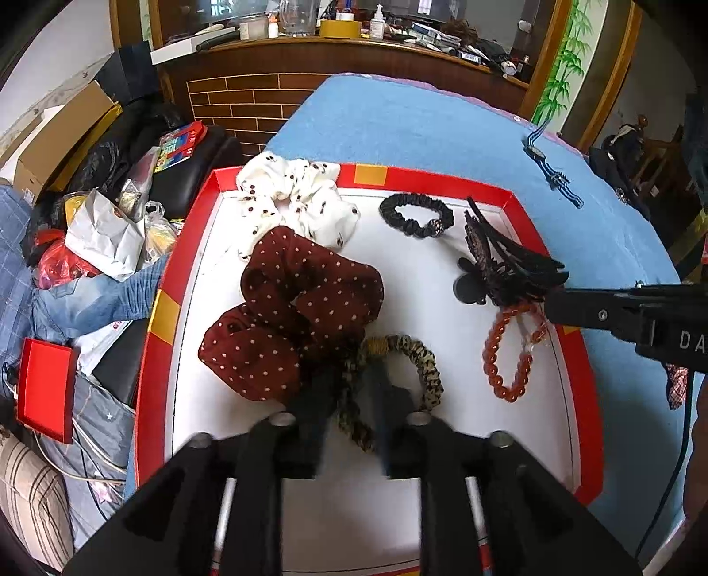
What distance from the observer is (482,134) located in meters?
0.345

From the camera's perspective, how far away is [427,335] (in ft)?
0.506

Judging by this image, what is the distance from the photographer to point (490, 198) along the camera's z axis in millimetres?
217

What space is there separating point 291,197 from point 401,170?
3.61 inches

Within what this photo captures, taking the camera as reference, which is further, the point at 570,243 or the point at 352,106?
the point at 352,106

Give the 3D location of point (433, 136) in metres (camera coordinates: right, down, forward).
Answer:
(0.110, -0.214, 0.307)

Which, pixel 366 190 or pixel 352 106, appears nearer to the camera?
pixel 366 190

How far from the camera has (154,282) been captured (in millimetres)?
502

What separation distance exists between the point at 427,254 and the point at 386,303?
0.172 ft

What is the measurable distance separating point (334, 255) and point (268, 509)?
0.385 ft

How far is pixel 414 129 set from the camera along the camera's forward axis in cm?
31.3

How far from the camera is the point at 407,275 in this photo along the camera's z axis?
0.569ft

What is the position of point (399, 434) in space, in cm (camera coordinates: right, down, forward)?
(1.4, 4.1, 7.3)

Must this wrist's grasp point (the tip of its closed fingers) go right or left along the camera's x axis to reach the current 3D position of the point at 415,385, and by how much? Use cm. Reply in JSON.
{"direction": "right", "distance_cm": 3.5}

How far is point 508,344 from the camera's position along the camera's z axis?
157 mm

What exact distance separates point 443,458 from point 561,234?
30.7 centimetres

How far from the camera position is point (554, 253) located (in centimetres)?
22.2

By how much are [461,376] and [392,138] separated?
0.283 m

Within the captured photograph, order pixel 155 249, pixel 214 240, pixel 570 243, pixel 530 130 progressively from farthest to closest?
pixel 155 249
pixel 530 130
pixel 570 243
pixel 214 240

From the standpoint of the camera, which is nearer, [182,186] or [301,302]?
[301,302]

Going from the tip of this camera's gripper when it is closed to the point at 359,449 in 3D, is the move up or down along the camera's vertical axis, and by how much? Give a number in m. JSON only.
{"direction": "down", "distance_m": 0.040}

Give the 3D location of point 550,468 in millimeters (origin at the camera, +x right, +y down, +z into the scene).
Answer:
(133, 114, 117)

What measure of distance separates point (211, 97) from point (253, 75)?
0.201 metres

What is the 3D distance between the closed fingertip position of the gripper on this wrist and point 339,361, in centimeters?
0.7

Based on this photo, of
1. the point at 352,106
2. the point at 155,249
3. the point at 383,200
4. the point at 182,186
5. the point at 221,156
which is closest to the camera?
the point at 383,200

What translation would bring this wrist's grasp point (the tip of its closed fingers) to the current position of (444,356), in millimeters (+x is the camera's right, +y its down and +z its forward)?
(54, 0, 19)

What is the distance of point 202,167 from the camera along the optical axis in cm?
64.1
